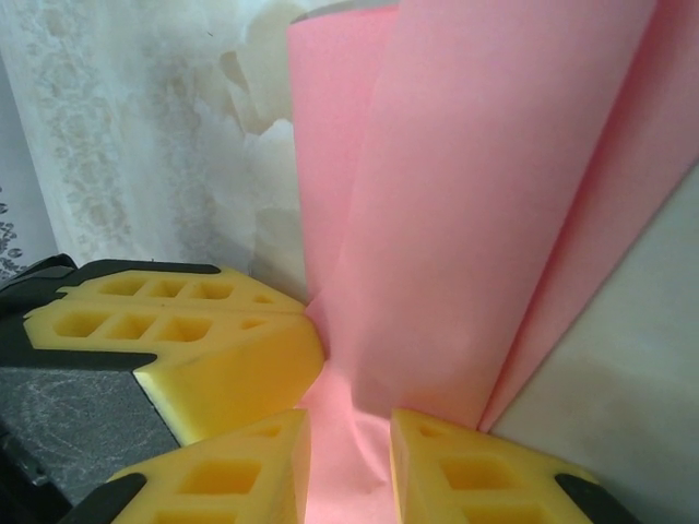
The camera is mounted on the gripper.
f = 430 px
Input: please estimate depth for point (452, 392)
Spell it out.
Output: Eight centimetres.
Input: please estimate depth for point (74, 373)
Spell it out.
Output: Eight centimetres.
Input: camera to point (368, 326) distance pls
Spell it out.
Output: Nine centimetres.
